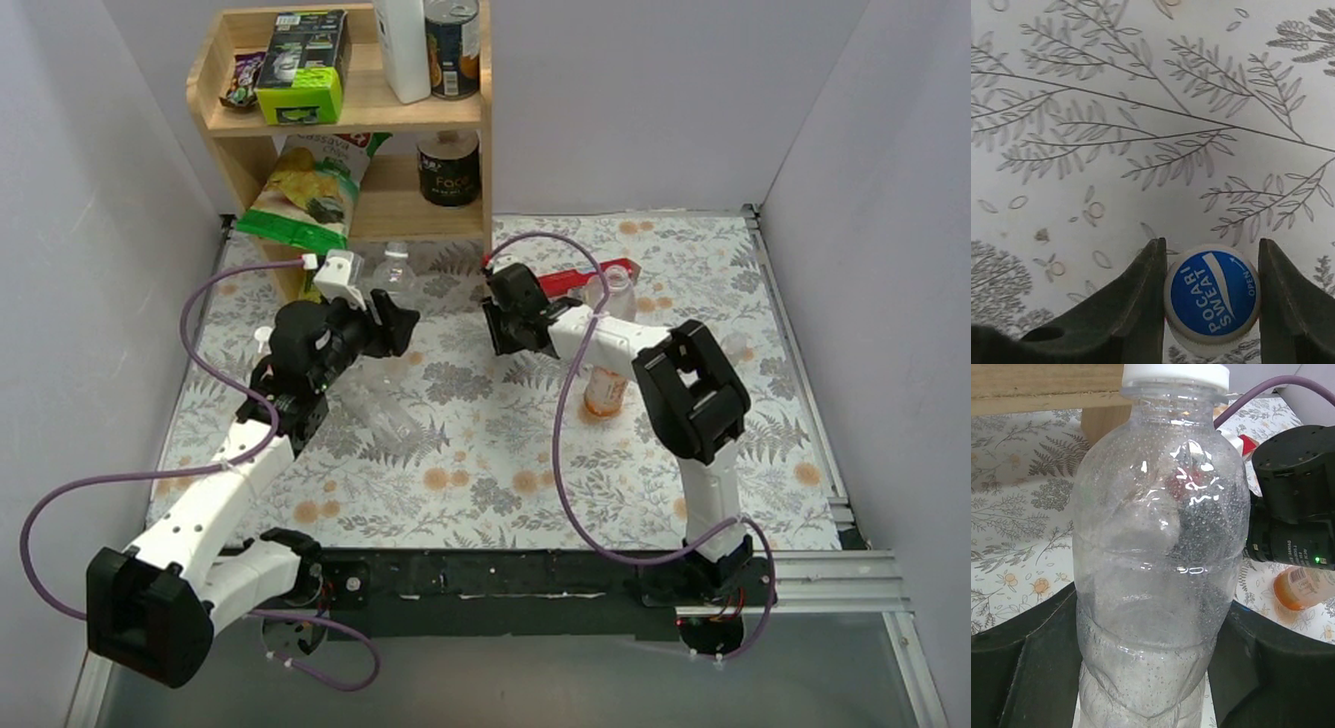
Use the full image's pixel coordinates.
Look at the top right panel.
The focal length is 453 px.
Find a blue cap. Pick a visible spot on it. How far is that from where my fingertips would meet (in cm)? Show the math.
Where the fingertips would meet: pixel (1215, 251), depth ≈ 14.9 cm
Blue cap: pixel (1210, 297), depth ≈ 11.8 cm
Ahead = object depth - fingertip depth = 11.8 - 14.9 = -3.1 cm
Right of the fingertips ≈ -0.1 cm
Down from the fingertips ≈ 0.8 cm
Distance = √(ahead² + right² + down²) = √((-3.1)² + (-0.1)² + 0.8²) = 3.2 cm
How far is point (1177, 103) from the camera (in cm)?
16.5
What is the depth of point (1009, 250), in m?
0.175
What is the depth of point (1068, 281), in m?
0.176
